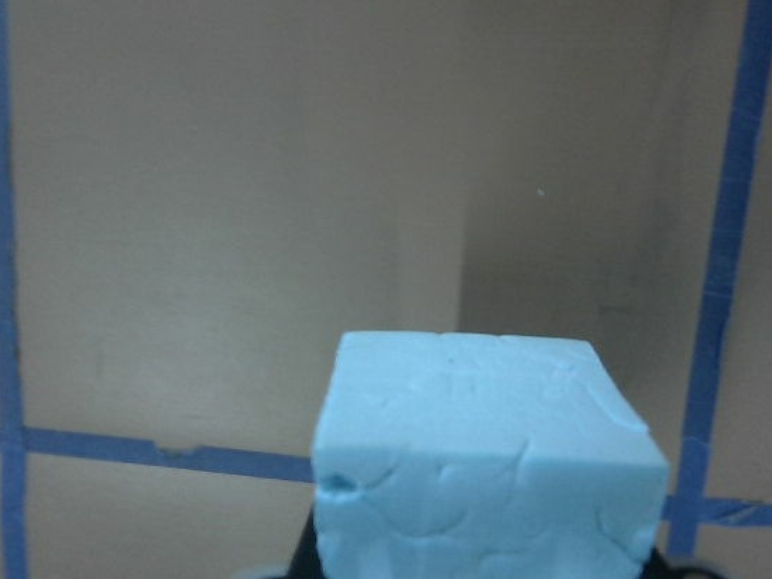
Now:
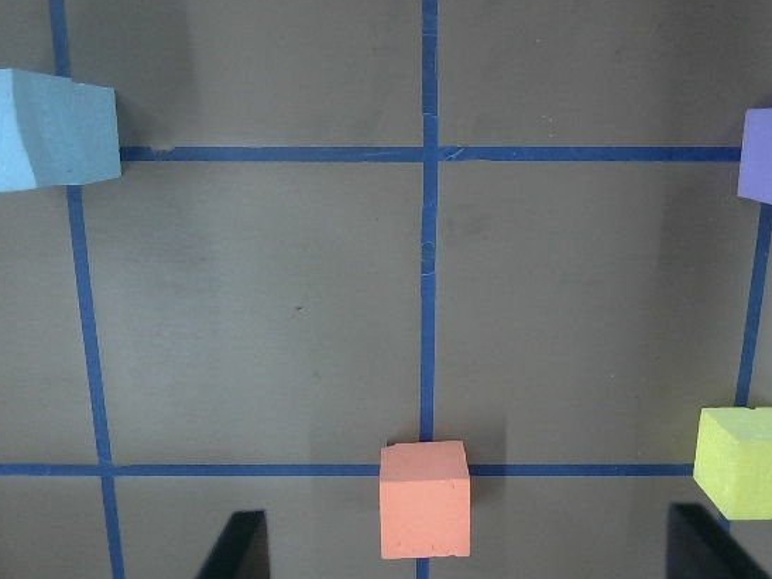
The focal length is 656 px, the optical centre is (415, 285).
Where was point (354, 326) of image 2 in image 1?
out of view
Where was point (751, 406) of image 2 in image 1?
out of view
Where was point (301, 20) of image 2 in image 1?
[468, 247]
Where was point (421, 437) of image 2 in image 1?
out of view
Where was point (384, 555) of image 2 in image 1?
out of view
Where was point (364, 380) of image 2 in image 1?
out of view
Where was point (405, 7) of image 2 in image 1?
[679, 242]
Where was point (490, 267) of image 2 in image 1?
out of view
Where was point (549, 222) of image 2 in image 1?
out of view
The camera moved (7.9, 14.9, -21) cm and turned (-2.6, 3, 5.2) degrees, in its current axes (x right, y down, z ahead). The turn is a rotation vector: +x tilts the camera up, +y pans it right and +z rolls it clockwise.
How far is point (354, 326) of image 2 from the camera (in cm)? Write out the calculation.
Same point in image 1: out of view, so can't triangulate
Depth by eye ≈ 47.7 cm
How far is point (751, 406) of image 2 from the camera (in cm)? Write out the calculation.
Same point in image 1: out of view, so can't triangulate
Depth by eye ≈ 49.4 cm
